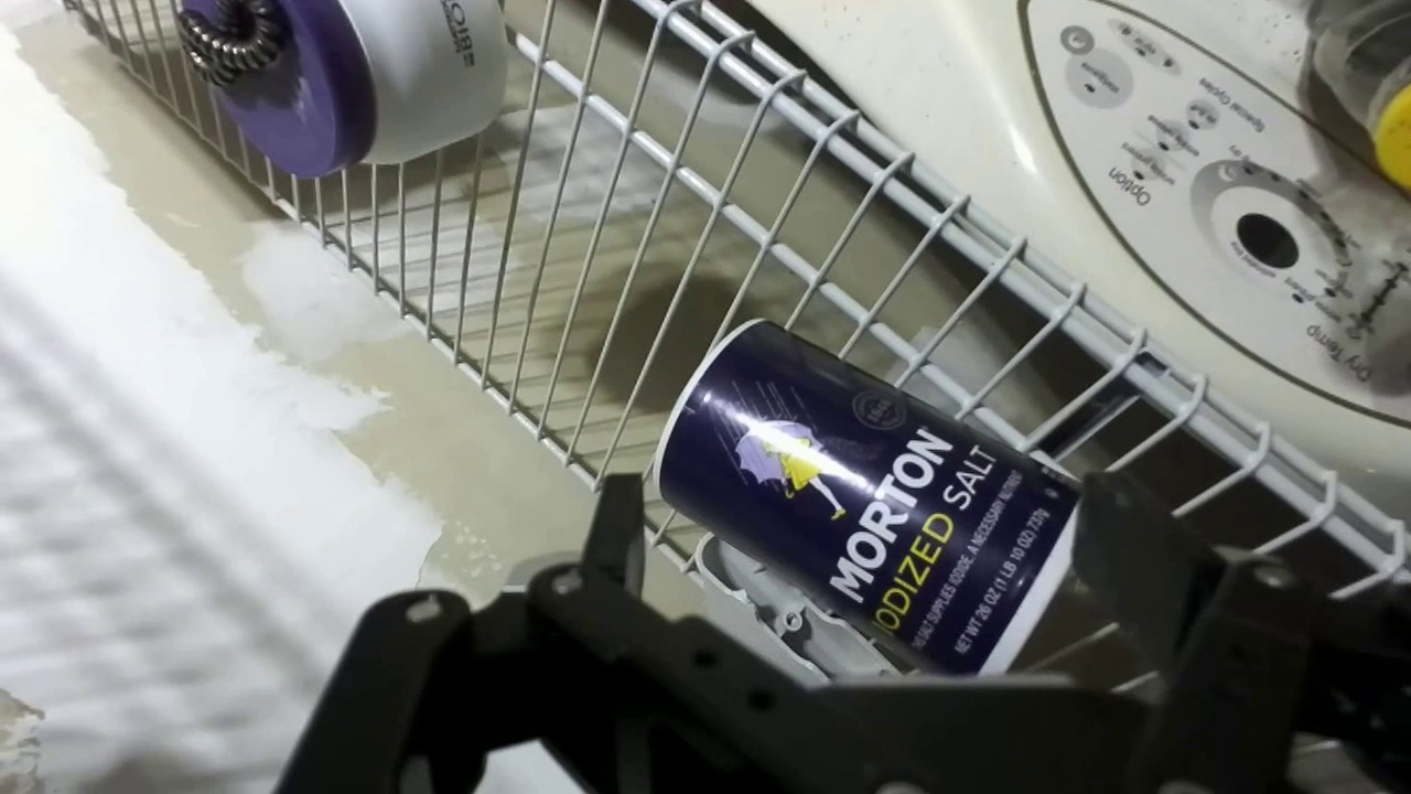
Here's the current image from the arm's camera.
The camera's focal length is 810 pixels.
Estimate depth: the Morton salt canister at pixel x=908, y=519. I'd say 10.0 inches.
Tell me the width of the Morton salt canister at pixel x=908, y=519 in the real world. roughly 3.0 inches
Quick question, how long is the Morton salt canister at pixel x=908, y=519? around 5.3 inches
